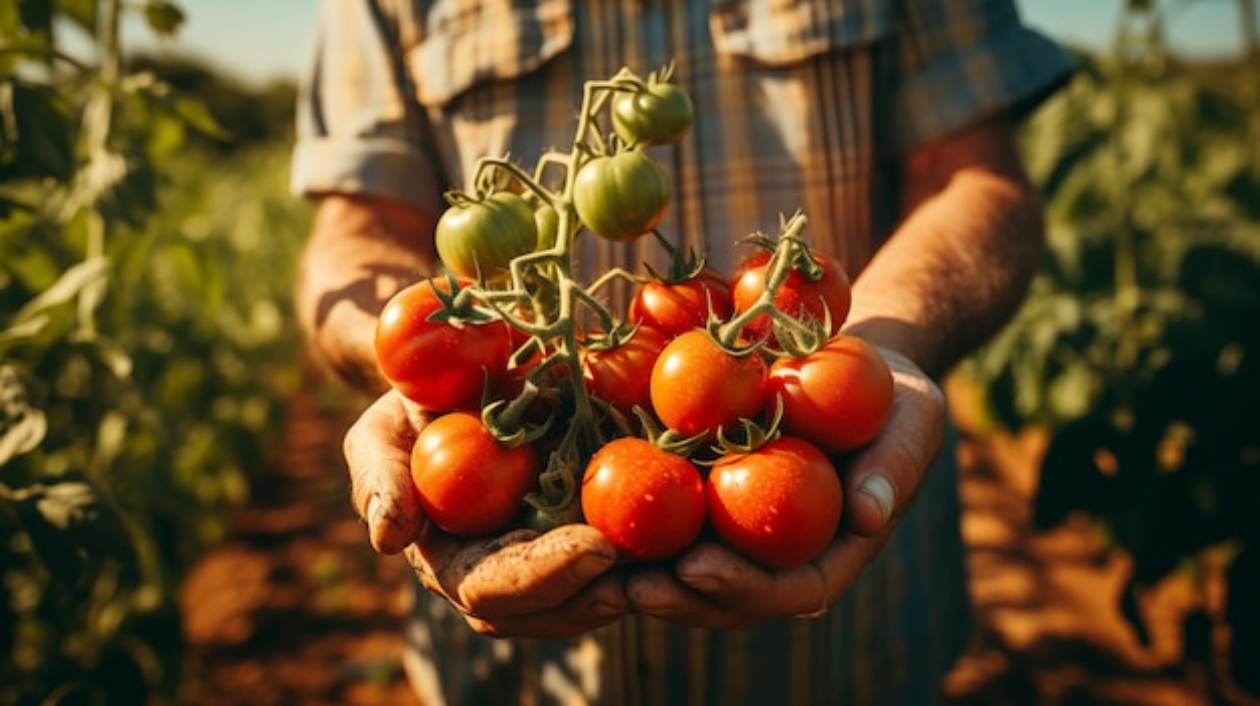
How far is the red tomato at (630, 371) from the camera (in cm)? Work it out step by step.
Edge pixels: (626, 335), (626, 417)
Real span ≈ 3.8 cm
Span in pixels = 417 − 335 = 82 px
Focal length ≈ 1270 px
Distance from the camera = focal length × real span ÷ span in pixels = 1270 × 3.8 ÷ 82 = 58.9 cm
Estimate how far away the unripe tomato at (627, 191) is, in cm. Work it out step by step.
Edge pixels: (572, 196), (670, 196)
Real span ≈ 4.3 cm
Span in pixels = 670 − 572 = 98 px
Distance from the camera = focal length × real span ÷ span in pixels = 1270 × 4.3 ÷ 98 = 55.7 cm
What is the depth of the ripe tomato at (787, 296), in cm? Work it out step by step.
Edge pixels: (732, 293), (851, 293)
Real span ≈ 5.5 cm
Span in pixels = 851 − 732 = 119 px
Distance from the camera = focal length × real span ÷ span in pixels = 1270 × 5.5 ÷ 119 = 58.7 cm
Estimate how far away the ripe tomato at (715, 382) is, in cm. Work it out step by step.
Edge pixels: (649, 380), (767, 380)
Real span ≈ 5.1 cm
Span in pixels = 767 − 649 = 118 px
Distance from the camera = focal length × real span ÷ span in pixels = 1270 × 5.1 ÷ 118 = 54.9 cm
